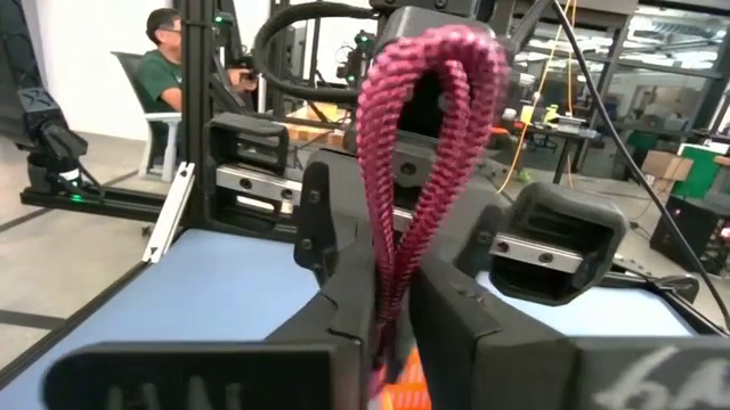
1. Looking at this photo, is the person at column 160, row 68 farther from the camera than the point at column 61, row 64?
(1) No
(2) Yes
1
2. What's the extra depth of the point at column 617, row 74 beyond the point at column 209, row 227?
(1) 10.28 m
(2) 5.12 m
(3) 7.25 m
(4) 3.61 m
4
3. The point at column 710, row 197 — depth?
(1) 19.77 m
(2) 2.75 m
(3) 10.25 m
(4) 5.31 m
2
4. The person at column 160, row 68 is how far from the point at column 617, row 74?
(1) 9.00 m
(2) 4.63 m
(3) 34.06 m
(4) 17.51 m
2
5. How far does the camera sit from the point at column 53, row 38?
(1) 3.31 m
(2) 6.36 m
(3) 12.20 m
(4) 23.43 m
1
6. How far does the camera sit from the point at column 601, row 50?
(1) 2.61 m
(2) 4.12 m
2
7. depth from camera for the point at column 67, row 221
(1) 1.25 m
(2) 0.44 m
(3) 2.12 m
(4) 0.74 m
3
